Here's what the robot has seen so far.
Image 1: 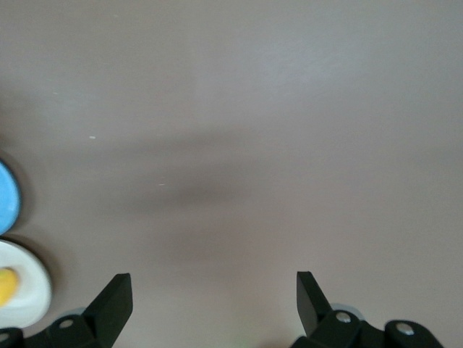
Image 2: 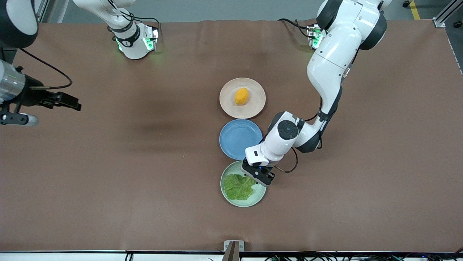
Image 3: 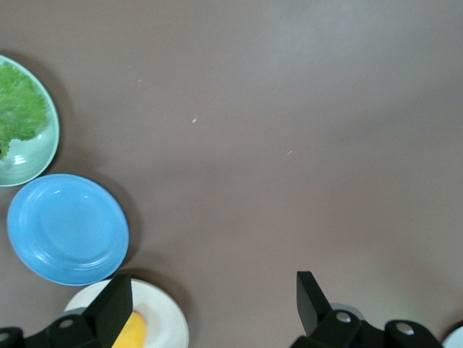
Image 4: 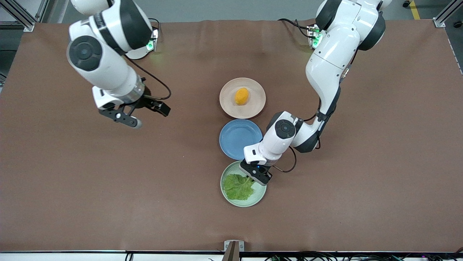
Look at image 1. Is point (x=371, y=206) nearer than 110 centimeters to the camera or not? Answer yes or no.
Yes
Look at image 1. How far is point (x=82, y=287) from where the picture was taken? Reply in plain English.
The depth is 63.2 centimeters.
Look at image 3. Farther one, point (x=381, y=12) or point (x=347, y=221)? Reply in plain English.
Looks like point (x=347, y=221).
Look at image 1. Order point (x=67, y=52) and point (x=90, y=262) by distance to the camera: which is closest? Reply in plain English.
Pretty sure it's point (x=67, y=52).
